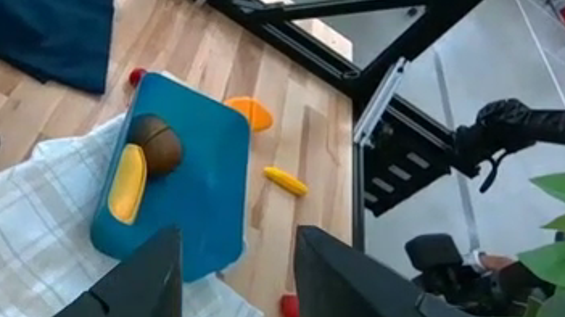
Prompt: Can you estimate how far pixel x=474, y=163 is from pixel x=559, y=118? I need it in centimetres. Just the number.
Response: 18.8

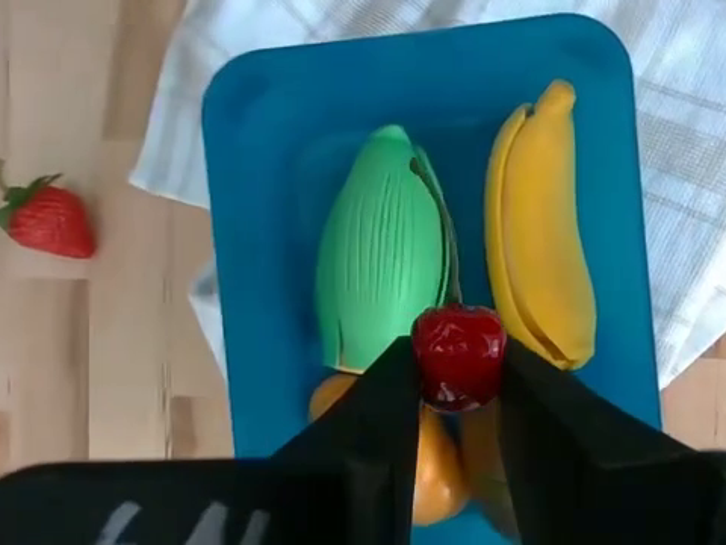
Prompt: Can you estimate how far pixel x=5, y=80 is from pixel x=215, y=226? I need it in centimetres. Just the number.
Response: 19.5

